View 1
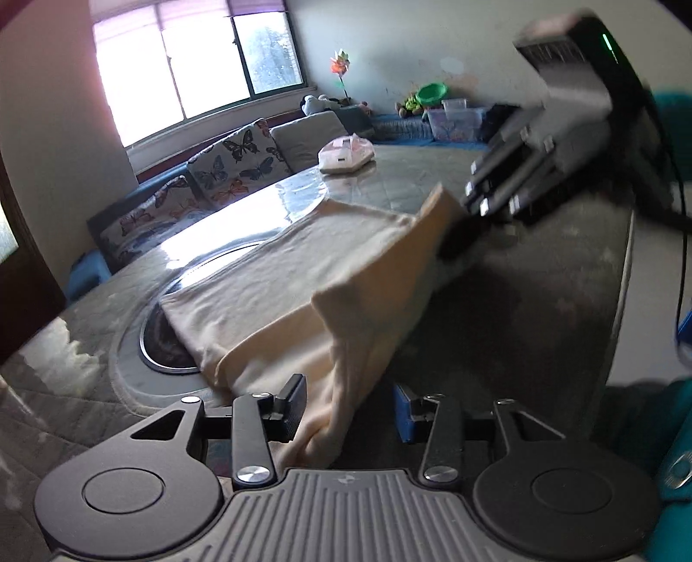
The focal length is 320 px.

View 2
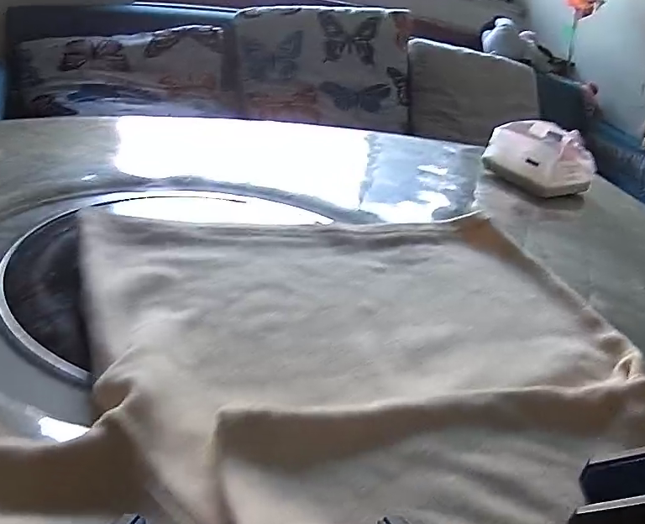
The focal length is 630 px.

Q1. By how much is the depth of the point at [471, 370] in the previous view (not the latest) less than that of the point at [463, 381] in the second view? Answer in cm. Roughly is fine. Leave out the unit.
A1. 7

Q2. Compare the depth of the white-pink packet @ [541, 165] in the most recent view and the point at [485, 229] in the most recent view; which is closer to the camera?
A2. point at [485, 229] in the most recent view

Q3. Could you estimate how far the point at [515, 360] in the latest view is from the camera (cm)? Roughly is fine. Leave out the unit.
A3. 29

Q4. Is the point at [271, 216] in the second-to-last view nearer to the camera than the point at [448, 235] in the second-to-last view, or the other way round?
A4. point at [448, 235] in the second-to-last view

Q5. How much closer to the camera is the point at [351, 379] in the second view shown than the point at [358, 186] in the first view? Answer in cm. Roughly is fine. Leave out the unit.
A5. 28

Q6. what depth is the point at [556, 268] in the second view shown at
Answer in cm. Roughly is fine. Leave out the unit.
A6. 44

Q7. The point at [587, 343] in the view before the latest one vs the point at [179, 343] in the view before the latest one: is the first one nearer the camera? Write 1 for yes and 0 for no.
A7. 1

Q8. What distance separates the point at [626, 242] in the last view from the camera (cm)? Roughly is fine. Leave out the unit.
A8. 55

